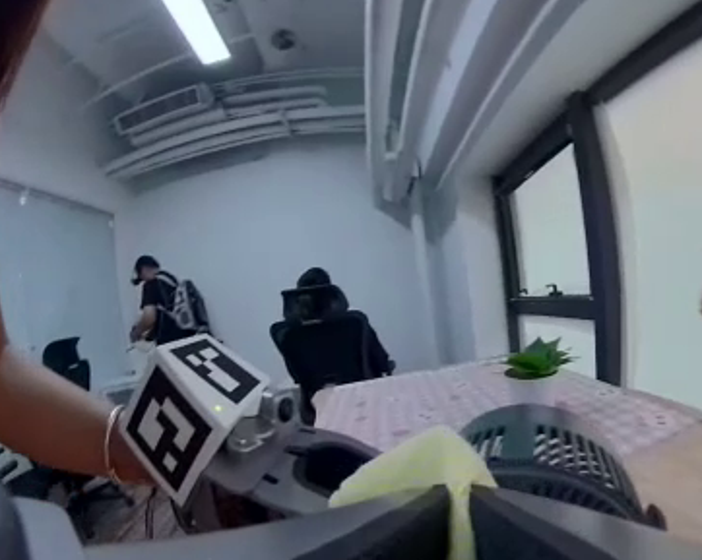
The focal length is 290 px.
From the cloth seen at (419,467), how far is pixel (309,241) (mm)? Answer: 2943 mm.
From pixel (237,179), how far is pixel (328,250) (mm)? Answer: 1227 mm.
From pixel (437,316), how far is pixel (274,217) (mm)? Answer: 1832 mm.
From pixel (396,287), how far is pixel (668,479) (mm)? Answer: 2660 mm.
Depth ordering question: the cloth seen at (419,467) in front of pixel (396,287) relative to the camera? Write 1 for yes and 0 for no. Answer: 1
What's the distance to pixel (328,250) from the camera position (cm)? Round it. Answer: 294 cm.
